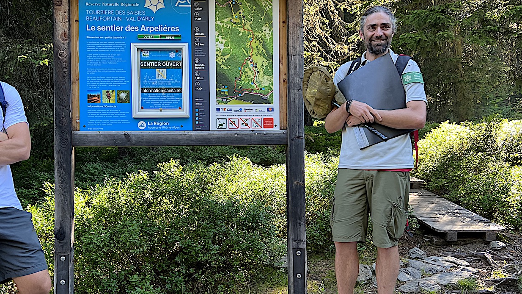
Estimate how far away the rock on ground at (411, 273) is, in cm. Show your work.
Edges: (400, 268), (421, 275)
Real size: about 27.0 cm
Size in the image = sqrt((421 - 400)^2 + (275 - 268)^2) = 22 px
Focal length: about 480 px
Distance = focal length * real size / size in the image = 480 * 27.0 / 22 = 589.1 cm
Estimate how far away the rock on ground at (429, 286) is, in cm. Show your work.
Edges: (418, 284), (441, 286)
Real size: about 25.4 cm
Size in the image = sqrt((441 - 418)^2 + (286 - 284)^2) = 23 px
Distance = focal length * real size / size in the image = 480 * 25.4 / 23 = 530.1 cm
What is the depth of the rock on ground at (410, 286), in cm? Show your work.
Edges: (398, 288), (419, 287)
Real size: about 22.8 cm
Size in the image = sqrt((419 - 398)^2 + (288 - 287)^2) = 21 px
Distance = focal length * real size / size in the image = 480 * 22.8 / 21 = 521.1 cm
